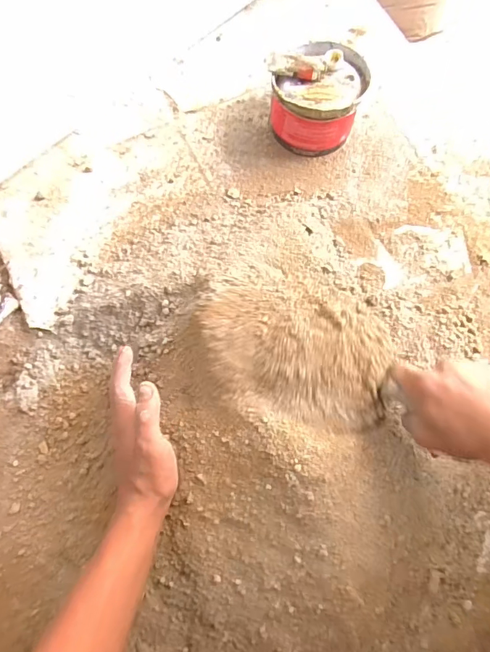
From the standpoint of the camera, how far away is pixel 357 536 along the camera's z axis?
42.6 cm

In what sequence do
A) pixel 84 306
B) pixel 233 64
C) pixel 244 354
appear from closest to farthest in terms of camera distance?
pixel 244 354, pixel 84 306, pixel 233 64

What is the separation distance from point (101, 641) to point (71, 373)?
1.026 ft

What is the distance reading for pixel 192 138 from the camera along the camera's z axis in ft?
2.136

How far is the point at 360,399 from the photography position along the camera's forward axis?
0.445 m

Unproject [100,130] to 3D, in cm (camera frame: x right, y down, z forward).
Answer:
(-21.6, -29.3, 64.7)

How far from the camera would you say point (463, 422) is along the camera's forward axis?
0.381 m

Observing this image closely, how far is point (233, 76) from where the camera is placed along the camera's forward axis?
68.8cm

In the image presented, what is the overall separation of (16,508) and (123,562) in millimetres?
224

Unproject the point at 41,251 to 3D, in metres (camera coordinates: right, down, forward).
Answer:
(-0.282, -0.104, 0.598)

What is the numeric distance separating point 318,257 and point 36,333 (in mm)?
388

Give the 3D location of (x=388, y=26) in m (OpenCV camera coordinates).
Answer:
(0.241, -0.502, 0.726)

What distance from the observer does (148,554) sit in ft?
1.278

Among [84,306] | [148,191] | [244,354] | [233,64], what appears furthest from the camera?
[233,64]

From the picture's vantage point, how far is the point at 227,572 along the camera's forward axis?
437mm

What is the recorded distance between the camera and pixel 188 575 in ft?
1.471

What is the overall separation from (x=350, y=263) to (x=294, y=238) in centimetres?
9.2

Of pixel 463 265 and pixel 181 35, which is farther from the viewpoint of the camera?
pixel 181 35

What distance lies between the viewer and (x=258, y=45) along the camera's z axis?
700 millimetres

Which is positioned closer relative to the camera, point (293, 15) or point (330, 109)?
point (330, 109)

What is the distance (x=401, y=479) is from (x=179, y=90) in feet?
2.078

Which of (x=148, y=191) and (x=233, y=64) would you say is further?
(x=233, y=64)
